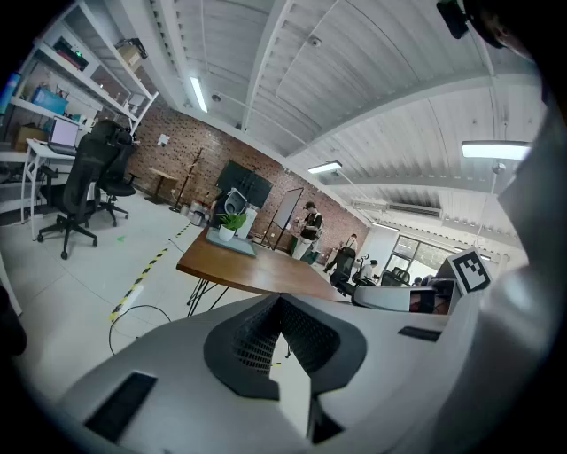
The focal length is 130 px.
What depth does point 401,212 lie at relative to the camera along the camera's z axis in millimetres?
2932

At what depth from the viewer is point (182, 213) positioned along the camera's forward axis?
2.923m

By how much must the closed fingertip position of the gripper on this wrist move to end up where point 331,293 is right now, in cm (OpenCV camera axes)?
(34.5, 43.6, 72.6)

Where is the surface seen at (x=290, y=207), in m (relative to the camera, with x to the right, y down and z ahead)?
(0.185, -0.322, 2.690)

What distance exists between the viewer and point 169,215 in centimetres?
250.6

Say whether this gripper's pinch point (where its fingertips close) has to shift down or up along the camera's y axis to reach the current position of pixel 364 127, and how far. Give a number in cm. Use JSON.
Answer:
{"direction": "up", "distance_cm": 165.3}

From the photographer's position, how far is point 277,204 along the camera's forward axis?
418.4 centimetres

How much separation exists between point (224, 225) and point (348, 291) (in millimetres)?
2386

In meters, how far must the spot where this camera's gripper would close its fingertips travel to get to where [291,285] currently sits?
0.664

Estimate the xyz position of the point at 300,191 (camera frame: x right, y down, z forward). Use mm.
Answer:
(381, -614, 2525)

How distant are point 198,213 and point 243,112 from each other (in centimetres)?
273.8

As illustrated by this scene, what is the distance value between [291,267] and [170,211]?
3311 mm

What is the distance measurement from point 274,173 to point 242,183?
1.370 metres

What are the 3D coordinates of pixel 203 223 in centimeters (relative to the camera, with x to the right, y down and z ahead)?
(-189.2, 0.4, 299.6)

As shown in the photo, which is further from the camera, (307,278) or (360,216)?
(360,216)

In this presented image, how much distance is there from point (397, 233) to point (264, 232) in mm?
5734

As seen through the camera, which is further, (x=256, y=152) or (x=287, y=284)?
(x=256, y=152)

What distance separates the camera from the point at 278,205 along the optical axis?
419.6cm

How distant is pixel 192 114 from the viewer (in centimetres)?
272.2

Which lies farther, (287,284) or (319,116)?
(319,116)

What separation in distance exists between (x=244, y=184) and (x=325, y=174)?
281.6cm

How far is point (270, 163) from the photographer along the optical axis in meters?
3.845

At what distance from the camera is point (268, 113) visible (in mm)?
2492

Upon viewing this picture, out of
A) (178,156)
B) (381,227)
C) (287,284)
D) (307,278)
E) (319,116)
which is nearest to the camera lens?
(287,284)

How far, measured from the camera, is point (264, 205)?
13.238 feet

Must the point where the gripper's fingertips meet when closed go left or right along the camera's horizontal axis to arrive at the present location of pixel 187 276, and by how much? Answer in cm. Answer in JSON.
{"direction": "left", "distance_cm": 105.3}

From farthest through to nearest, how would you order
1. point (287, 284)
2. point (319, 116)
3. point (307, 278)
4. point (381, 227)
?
point (381, 227), point (319, 116), point (307, 278), point (287, 284)
